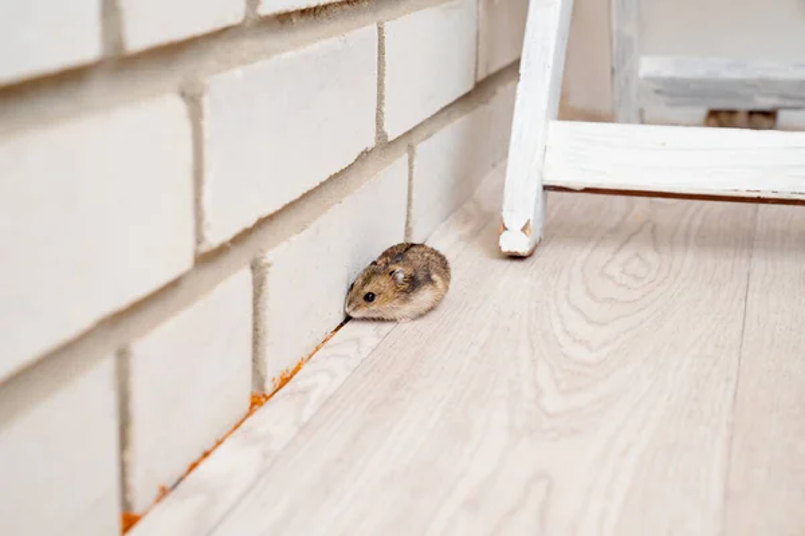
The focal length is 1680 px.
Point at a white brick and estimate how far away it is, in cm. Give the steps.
Position in the image: (187, 386)
Edges: (133, 507), (246, 268)
Apparent size = √((246 − 133)² + (507 − 268)²) = 264 px
Physical size ≈ 11.5 cm
Depth = focal length × physical size ÷ apparent size = 1680 × 11.5 ÷ 264 = 73.2 cm
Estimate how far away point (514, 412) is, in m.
0.805
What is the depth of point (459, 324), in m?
0.927
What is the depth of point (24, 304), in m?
0.613
